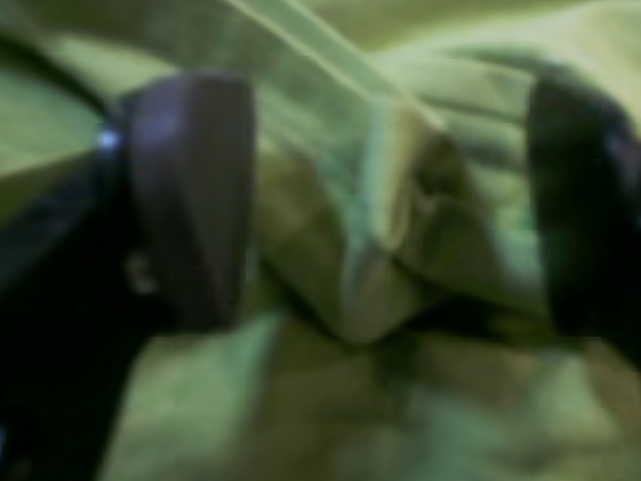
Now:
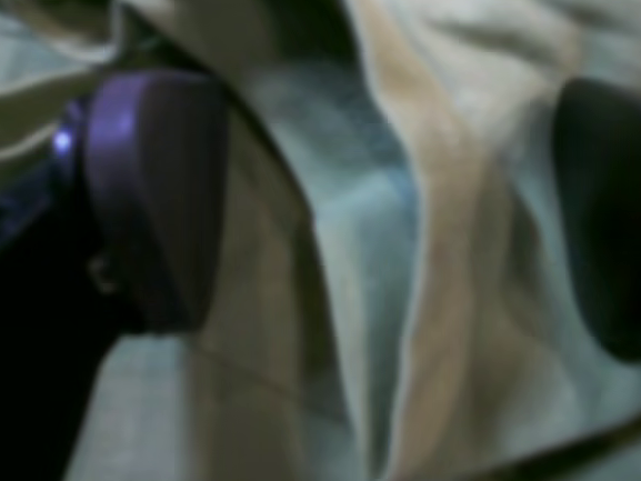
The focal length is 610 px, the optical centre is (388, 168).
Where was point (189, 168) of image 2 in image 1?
on the gripper
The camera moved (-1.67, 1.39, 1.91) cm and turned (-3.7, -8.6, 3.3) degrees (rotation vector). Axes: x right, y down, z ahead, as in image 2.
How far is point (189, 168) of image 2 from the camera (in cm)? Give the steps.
In image 1: it moves with the camera, so can't triangulate
Estimated depth ~ 8.5 cm
